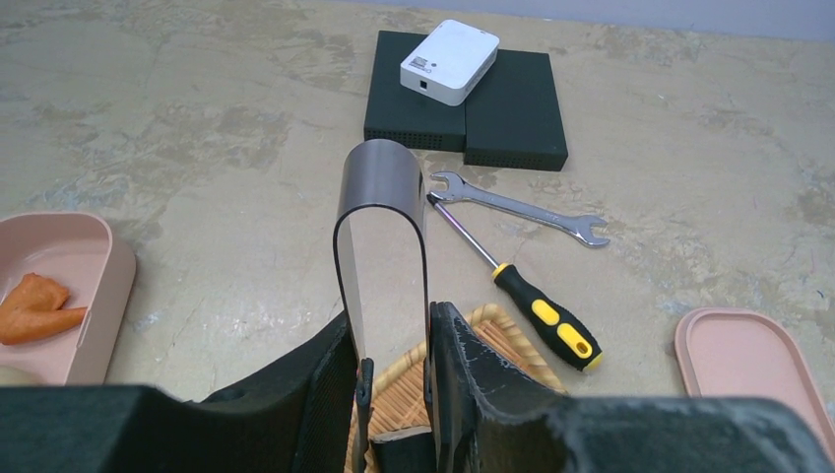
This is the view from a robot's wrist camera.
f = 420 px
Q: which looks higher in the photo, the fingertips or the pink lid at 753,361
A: the fingertips
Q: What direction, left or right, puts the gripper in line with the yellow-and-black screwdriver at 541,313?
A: right
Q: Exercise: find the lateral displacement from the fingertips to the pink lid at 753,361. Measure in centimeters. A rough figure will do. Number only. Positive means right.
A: 27
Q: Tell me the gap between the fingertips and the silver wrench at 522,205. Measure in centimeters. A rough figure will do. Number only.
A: 27
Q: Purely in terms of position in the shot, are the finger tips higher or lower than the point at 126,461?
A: higher
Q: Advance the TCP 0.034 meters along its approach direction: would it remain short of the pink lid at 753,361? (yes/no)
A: yes
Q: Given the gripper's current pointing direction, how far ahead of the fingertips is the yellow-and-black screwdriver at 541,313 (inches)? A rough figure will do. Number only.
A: 4
